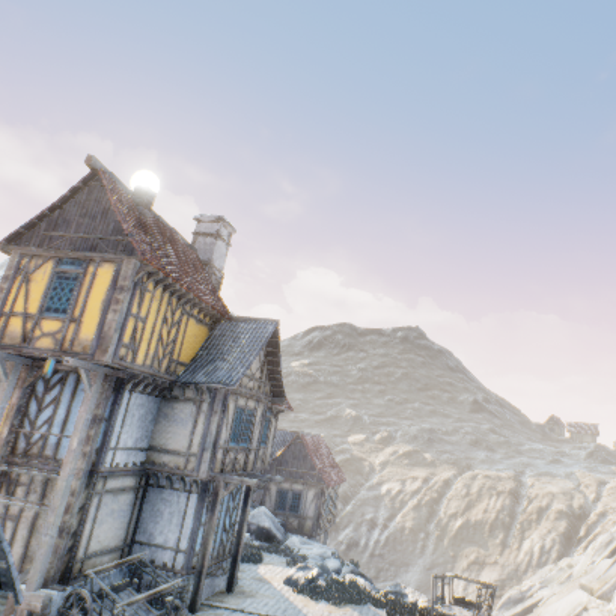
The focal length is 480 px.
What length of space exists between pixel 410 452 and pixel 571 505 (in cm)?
2587

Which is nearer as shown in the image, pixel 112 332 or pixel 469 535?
pixel 112 332

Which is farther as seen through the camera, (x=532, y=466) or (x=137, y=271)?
(x=532, y=466)

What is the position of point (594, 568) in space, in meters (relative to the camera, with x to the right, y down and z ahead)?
(24.39, 22.15, 38.99)

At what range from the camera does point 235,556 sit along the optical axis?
1881 centimetres

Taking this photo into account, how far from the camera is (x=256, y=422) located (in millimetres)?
20237

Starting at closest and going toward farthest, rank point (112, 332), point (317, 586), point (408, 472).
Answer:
point (112, 332) < point (317, 586) < point (408, 472)

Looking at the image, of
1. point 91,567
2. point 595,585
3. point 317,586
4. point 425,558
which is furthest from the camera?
point 425,558

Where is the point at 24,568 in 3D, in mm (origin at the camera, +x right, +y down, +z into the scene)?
(-7749, 7254, 14879)

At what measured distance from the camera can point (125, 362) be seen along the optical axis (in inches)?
583

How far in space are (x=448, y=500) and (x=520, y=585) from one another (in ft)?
52.4

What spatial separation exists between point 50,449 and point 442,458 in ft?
231

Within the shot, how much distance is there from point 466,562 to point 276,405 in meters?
38.6

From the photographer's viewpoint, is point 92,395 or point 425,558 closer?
point 92,395

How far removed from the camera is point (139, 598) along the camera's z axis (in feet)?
42.6

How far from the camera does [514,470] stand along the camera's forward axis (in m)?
72.2

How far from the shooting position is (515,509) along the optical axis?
5870 cm

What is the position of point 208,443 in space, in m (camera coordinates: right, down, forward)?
(-3.23, 4.58, 17.07)

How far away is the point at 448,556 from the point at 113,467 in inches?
1843

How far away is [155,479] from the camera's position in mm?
17617

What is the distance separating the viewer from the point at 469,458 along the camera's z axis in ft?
255

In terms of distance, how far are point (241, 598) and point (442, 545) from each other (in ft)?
139

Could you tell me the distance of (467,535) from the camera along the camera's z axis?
2134 inches
